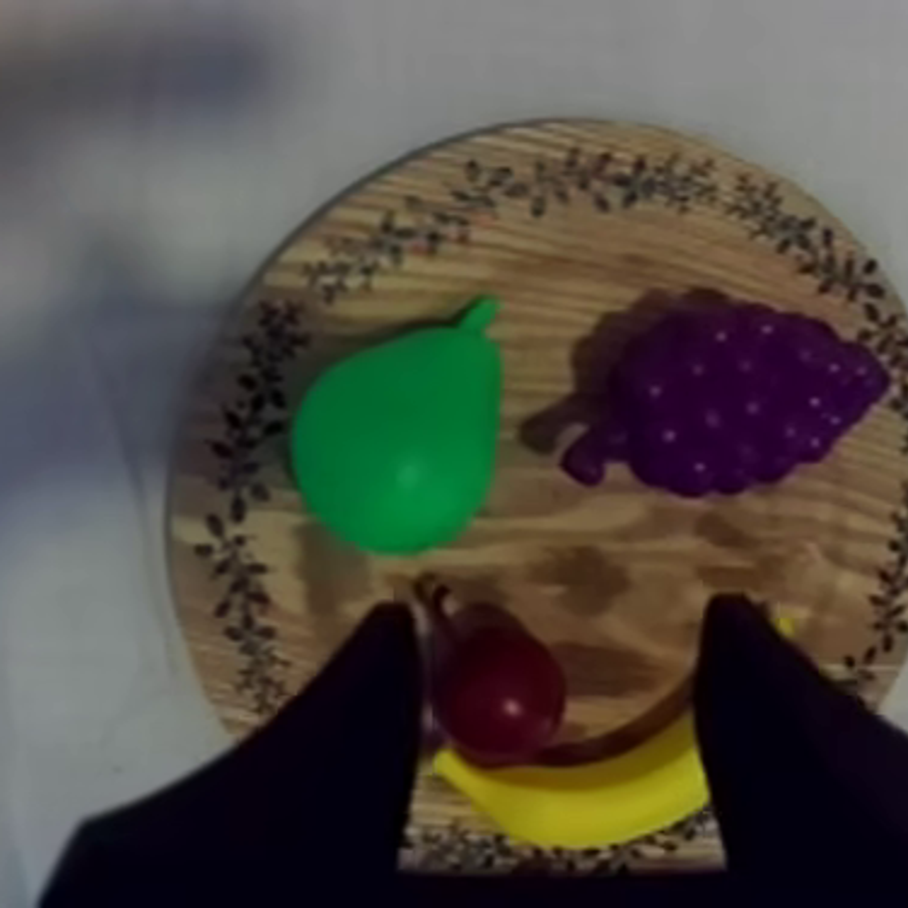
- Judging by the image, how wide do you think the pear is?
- Approximately 2.8 in
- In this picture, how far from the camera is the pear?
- Approximately 11.6 in
